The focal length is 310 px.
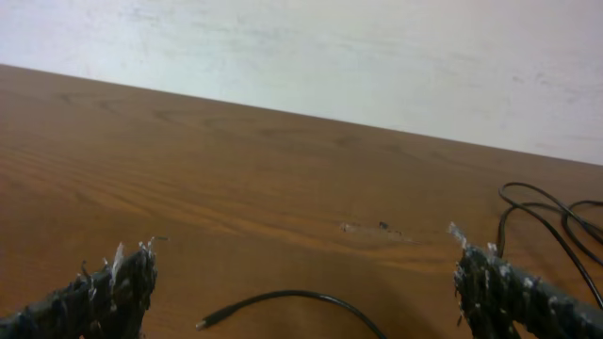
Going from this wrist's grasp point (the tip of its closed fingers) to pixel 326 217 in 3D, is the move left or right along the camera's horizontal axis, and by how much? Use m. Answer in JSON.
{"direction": "right", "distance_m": 0.033}

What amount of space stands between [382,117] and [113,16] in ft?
1.82

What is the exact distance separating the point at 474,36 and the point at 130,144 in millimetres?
569

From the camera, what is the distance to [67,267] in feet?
0.88

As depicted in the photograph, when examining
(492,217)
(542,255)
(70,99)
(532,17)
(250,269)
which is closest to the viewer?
(250,269)

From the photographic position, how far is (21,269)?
264 millimetres

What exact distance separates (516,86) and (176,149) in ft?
1.89

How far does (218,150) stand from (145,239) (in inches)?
7.45

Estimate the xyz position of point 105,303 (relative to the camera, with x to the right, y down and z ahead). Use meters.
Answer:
(-0.049, 0.034, 0.077)

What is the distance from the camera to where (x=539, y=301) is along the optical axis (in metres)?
0.06

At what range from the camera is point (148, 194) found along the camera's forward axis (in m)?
0.36

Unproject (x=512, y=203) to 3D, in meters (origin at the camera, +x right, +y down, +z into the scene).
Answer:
(0.300, 0.050, 0.427)

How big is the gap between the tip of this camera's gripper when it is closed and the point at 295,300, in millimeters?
191

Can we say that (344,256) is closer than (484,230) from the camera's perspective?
Yes

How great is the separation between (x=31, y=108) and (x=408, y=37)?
650mm

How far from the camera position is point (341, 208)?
381mm

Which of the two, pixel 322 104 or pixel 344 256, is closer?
pixel 344 256

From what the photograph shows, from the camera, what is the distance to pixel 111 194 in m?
0.36

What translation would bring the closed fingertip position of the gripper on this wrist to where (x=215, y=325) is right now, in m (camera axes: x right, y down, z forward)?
(-0.066, 0.090, 0.147)

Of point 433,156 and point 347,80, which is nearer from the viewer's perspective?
point 433,156

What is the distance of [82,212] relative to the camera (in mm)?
328

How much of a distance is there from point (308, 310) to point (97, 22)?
2.184 feet

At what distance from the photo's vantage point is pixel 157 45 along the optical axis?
59.9cm

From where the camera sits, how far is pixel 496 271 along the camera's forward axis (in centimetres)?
7.5

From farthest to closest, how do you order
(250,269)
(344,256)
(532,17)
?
(532,17), (344,256), (250,269)

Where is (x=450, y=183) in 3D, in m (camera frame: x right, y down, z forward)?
(0.228, 0.023, 0.457)

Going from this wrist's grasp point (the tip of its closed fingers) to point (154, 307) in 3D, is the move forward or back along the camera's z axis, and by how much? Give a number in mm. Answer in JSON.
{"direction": "forward", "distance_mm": 153}
